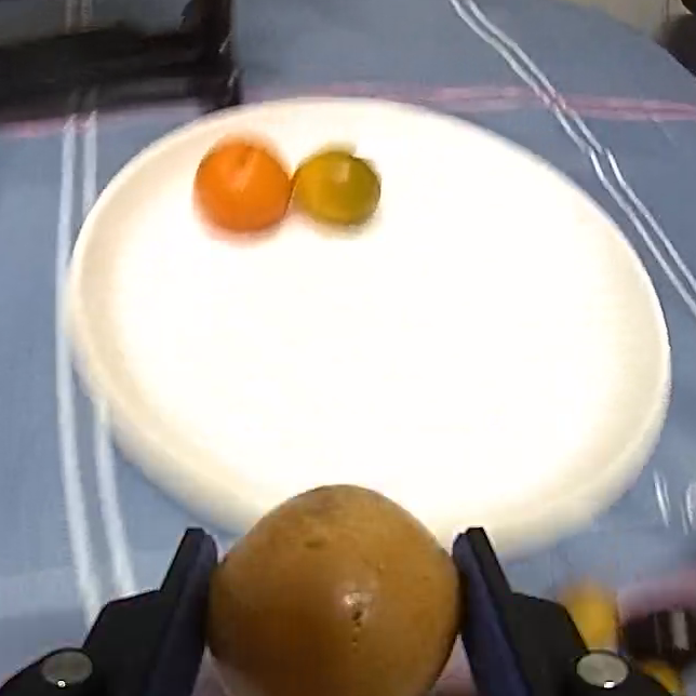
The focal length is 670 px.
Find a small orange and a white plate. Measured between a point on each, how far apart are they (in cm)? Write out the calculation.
Small orange: pixel (238, 183), depth: about 28.6 cm
White plate: pixel (467, 358), depth: about 28.2 cm
Offset across the image: about 12.7 cm
Depth offset = 28.6 - 28.2 = 0.4 cm
Straight-line distance = sqrt(offset across the image^2 + depth offset^2) = sqrt(12.7^2 + 0.4^2) = 12.7 cm
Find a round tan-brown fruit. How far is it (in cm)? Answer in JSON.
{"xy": [334, 602], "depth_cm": 9.7}
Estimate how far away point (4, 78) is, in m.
0.32
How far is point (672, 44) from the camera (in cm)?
114.5
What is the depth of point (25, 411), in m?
0.24
